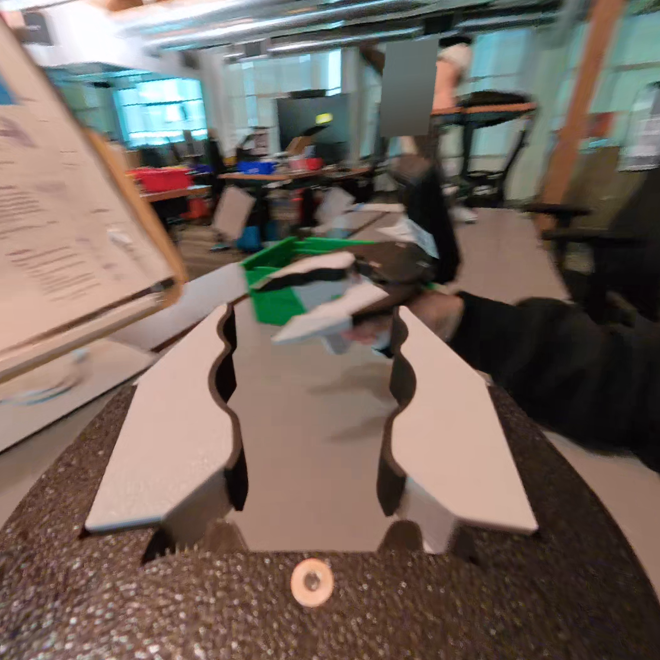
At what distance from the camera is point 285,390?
1.389 ft

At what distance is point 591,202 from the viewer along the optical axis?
446.3 centimetres

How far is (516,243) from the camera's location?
111.0 cm

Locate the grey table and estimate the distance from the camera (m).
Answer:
(304, 414), 0.385 m

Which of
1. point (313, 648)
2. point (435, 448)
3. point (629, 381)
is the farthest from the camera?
point (629, 381)

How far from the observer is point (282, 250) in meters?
0.679

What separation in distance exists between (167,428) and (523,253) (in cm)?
111.0

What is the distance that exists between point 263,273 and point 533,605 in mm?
521

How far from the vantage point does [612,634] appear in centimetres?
4.9

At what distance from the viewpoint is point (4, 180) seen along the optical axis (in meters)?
0.330

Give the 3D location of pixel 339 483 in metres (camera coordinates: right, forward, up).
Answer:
(0.007, 0.305, -0.136)

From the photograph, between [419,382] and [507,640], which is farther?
[419,382]

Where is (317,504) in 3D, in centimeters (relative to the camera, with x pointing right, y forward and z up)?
(-1.2, 28.5, -14.6)

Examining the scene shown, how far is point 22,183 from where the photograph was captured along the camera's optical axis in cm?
34.3

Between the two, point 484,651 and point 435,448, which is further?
point 435,448

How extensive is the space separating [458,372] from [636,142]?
6.723ft

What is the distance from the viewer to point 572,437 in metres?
0.344

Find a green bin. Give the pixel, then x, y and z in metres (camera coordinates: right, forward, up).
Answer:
(272,301), at (-0.094, 0.560, 0.045)

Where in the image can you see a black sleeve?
(551, 369)

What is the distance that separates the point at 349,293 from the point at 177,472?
0.246 metres
